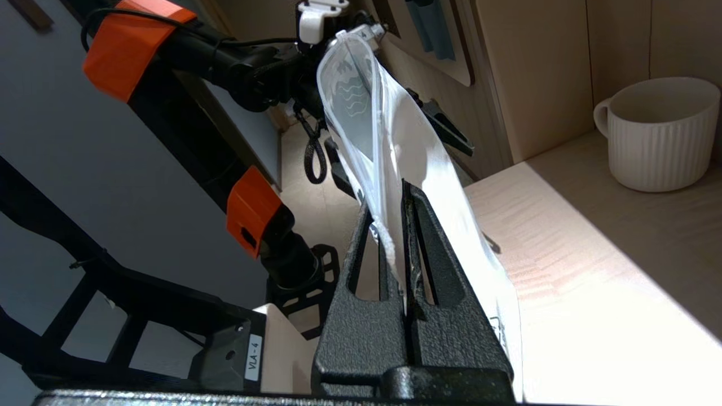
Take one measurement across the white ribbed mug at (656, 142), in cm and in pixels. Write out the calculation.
Real size ≈ 12.6 cm
Edges: (656, 79), (656, 191)
Apparent size = 191 - 79 = 112 px
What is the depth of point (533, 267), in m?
0.404
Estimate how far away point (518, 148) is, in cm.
53.0
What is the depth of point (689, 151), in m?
0.365
